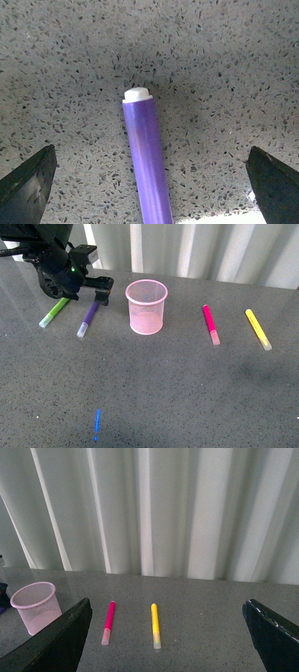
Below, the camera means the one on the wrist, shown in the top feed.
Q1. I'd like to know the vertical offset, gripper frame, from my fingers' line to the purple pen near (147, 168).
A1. Down: 0.6 inches

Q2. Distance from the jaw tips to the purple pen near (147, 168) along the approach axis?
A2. 0.3 inches

